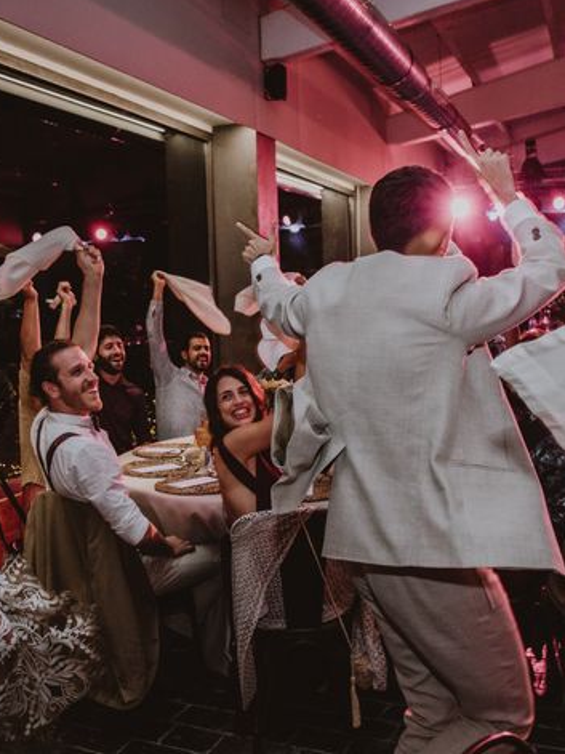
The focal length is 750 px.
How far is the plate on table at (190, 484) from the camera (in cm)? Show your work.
Endpoints: (155, 489), (219, 484)
Real size ~ 28.9 cm
Size in pixels = sqrt((219 - 155)**2 + (489 - 484)**2) = 64 px
Distance from the camera = focal length * real size / size in pixels = 750 * 28.9 / 64 = 338.7 cm
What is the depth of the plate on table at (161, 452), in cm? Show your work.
Endpoints: (132, 450), (183, 452)
Real size ~ 29.1 cm
Size in pixels = sqrt((183 - 132)**2 + (452 - 450)**2) = 51 px
Distance from the camera = focal length * real size / size in pixels = 750 * 29.1 / 51 = 427.9 cm
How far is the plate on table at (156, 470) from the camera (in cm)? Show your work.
Endpoints: (124, 470), (188, 470)
Real size ~ 32.9 cm
Size in pixels = 188 - 124 = 64 px
Distance from the camera = focal length * real size / size in pixels = 750 * 32.9 / 64 = 385.5 cm
